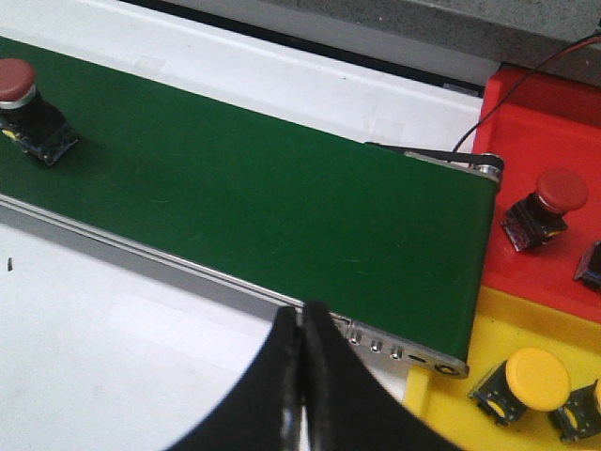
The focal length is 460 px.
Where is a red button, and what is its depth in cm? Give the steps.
Position in the image: (17, 74)
Edge pixels: (17, 59), (17, 100)
Span in the image = 100 − 59 = 41 px
Physical span ≈ 2.9 cm
Depth = focal length × physical span / span in the image = 460 × 2.9 / 41 = 32.5 cm
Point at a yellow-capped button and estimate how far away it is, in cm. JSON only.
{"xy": [537, 376], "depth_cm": 28.3}
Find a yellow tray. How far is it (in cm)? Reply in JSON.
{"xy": [512, 323], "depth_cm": 37.4}
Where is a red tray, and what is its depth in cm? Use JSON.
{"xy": [546, 129], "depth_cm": 48.4}
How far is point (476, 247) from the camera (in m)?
0.336
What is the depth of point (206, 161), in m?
0.373
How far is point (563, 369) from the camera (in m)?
0.285
